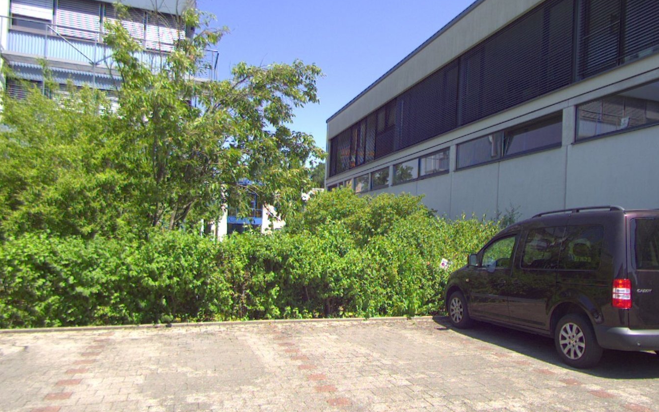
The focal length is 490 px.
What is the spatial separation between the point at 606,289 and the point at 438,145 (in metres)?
14.3

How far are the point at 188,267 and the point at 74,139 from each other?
2918mm

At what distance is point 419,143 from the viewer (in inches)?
803

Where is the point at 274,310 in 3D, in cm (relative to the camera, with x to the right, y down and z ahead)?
(-94, 173, 837)

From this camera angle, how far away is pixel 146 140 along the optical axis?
8965 mm

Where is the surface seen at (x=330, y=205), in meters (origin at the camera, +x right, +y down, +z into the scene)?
(0.06, -0.01, 21.71)

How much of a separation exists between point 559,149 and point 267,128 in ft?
24.8

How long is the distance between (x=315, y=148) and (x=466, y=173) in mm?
7058

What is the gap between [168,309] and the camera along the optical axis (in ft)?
26.2

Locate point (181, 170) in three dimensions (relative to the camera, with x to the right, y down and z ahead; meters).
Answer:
(-3.07, -0.71, 10.30)

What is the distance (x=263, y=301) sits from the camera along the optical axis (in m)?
8.32

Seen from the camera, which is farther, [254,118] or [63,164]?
[254,118]

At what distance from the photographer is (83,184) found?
8093 mm

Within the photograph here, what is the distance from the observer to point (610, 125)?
11.7m

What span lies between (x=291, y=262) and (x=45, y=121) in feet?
15.8

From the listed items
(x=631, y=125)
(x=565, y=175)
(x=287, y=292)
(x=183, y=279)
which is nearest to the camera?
(x=183, y=279)

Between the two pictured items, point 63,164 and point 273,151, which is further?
point 273,151

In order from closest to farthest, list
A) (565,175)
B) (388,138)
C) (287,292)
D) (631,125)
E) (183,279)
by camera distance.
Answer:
1. (183,279)
2. (287,292)
3. (631,125)
4. (565,175)
5. (388,138)

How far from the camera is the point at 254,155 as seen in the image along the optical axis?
37.4 ft

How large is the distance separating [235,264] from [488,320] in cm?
449

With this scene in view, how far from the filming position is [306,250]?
8.48 metres

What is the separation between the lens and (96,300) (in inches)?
302

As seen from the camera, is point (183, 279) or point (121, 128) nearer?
point (183, 279)
